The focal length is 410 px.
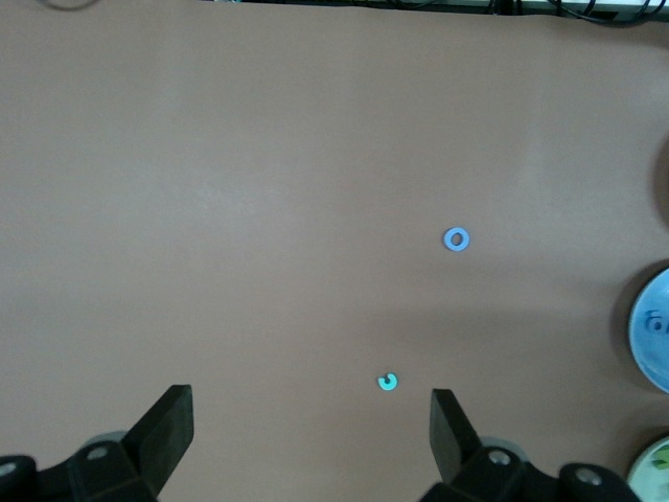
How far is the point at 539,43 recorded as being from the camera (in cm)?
55.6

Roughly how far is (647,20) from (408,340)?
1.795 feet

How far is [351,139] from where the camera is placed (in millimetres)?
566

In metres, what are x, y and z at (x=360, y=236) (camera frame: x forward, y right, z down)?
(0.574, 0.032, -0.026)

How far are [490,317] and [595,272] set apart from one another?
0.16 m

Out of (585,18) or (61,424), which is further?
(61,424)

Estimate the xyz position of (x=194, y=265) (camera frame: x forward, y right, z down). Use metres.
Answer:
(0.578, -0.204, 0.014)

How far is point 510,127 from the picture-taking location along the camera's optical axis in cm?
56.3

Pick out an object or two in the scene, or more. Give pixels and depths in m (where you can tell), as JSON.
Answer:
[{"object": "teal-green letter", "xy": [388, 381], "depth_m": 0.583}, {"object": "ring letter", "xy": [457, 240]}]

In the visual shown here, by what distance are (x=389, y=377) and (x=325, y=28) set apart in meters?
0.50

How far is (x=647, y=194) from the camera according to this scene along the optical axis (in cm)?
56.6

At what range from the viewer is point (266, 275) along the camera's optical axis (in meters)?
0.58

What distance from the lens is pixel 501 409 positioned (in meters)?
0.58

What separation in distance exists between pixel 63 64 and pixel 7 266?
0.981 feet

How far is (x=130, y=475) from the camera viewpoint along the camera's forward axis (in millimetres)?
94

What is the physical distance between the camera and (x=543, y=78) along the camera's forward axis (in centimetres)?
55.9
